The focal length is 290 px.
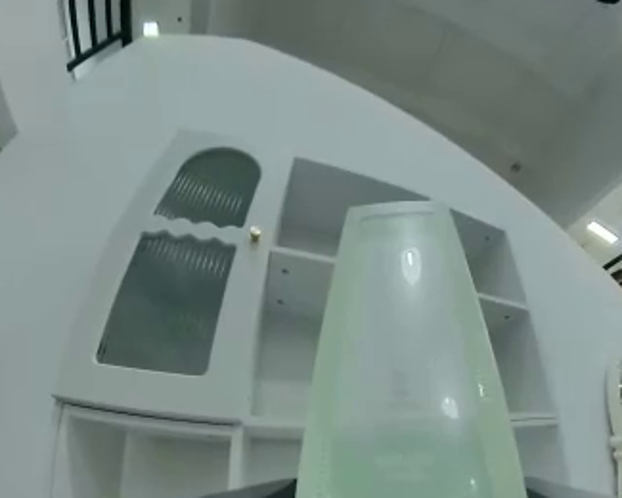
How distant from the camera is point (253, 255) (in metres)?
0.552

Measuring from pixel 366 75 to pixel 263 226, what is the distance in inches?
171.42

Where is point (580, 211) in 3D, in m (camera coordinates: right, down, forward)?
(4.331, -0.966, 3.614)

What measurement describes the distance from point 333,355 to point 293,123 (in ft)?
4.732

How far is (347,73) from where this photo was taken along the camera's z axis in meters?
4.129

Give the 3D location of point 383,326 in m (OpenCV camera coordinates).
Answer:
(0.027, 0.029, 0.106)

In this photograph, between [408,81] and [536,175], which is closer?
[408,81]

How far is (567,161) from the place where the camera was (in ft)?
12.669

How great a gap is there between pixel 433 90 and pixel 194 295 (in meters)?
4.733

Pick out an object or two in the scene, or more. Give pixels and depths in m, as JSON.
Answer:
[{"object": "box", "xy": [410, 479], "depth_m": 0.060}]

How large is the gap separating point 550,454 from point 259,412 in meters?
0.716

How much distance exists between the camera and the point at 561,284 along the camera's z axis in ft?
3.730

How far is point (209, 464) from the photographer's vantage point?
494mm

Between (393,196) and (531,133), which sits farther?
(531,133)

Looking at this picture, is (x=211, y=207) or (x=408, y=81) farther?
(x=408, y=81)

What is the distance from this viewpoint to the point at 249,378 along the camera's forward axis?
0.424m

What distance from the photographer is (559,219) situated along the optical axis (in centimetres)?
397.8

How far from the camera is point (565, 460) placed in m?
0.357
